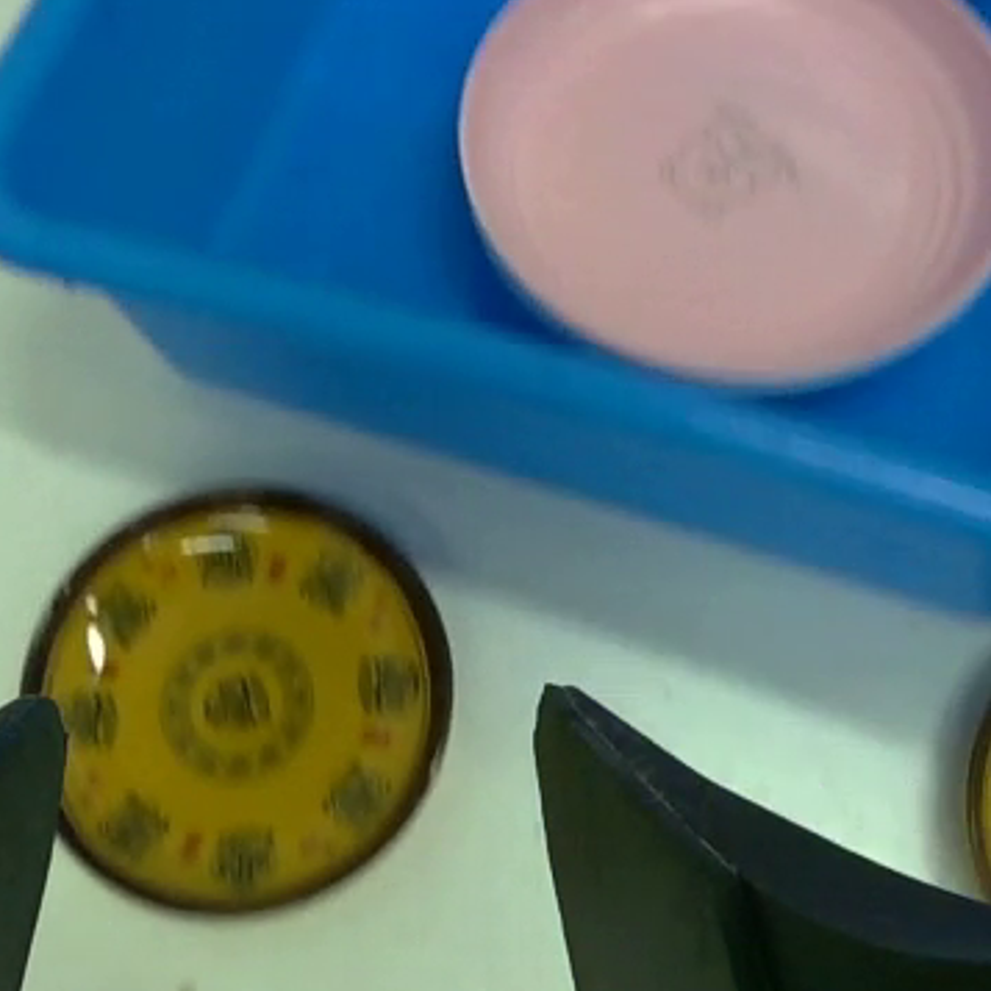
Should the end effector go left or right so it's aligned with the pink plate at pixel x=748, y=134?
right
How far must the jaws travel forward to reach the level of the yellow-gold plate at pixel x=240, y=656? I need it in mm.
approximately 148 millimeters
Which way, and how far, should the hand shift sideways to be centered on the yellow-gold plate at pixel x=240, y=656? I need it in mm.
left: 28 millimeters
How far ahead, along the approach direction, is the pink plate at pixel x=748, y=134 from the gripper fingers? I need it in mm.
approximately 309 millimeters
